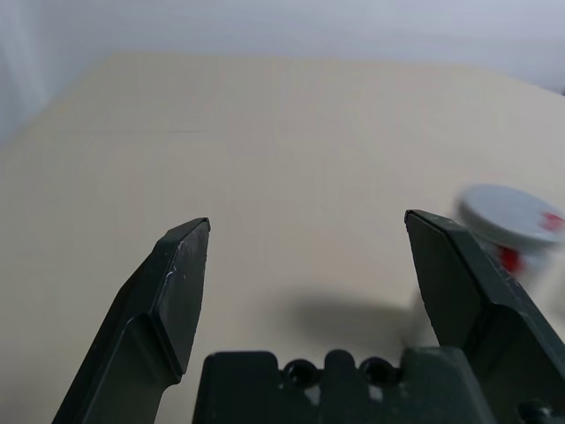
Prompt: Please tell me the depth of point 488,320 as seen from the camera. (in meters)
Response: ~0.078 m

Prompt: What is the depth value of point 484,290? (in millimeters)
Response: ~79 mm

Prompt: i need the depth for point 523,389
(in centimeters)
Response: ~7.1 cm

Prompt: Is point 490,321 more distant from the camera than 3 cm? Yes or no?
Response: yes

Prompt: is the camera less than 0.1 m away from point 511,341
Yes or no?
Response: yes

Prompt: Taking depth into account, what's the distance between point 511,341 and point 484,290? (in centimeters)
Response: ~1.2 cm

